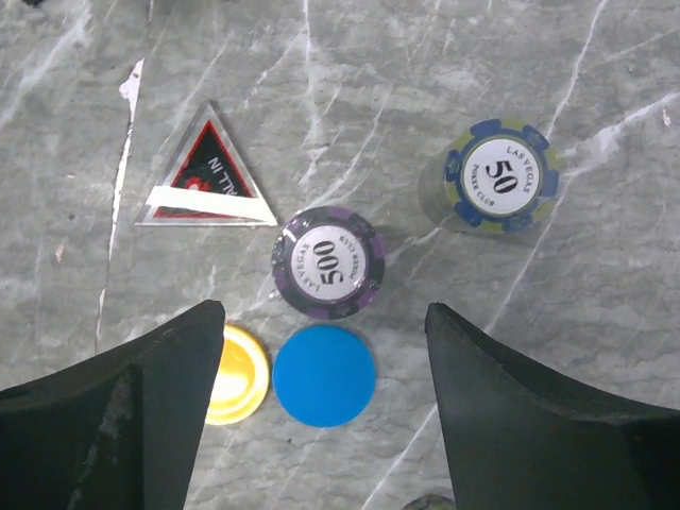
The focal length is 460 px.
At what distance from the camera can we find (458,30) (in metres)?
0.22

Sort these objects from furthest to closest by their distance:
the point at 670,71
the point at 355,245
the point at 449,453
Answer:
1. the point at 670,71
2. the point at 355,245
3. the point at 449,453

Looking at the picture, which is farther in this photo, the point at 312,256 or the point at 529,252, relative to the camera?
the point at 529,252

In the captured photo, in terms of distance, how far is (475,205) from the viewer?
16.0 centimetres

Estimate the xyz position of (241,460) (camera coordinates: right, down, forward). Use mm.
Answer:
(-50, 104, 232)

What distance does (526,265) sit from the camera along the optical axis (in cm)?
22.5

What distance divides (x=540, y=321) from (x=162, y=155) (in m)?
0.20

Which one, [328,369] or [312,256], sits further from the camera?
[328,369]

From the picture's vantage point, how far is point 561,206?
0.22 m

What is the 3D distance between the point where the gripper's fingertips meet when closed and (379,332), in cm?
8.5

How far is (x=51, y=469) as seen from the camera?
62mm

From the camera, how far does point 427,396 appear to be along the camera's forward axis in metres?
0.23

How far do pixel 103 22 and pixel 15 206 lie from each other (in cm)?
10.2

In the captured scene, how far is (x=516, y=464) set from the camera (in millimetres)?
72

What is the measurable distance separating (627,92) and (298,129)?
0.528ft

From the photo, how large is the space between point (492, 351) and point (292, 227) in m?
0.09

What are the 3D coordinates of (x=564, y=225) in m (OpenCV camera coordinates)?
(0.110, -0.014, 0.224)

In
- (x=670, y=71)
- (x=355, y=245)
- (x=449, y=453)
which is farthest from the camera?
(x=670, y=71)

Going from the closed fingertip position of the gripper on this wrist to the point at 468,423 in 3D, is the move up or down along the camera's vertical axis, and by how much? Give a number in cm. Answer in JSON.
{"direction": "down", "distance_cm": 1.8}

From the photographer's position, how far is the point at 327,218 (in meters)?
0.16

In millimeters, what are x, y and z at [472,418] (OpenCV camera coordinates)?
(27, 34, 96)

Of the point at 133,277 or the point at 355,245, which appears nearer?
the point at 355,245

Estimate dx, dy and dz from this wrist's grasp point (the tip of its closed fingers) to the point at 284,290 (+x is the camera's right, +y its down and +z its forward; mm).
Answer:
(-14, -5, 13)

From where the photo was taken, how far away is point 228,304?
0.23 metres

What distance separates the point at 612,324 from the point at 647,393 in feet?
0.13

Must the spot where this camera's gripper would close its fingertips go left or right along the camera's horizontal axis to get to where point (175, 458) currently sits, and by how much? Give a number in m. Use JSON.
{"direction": "left", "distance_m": 0.033}

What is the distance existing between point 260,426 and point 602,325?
17.7 centimetres
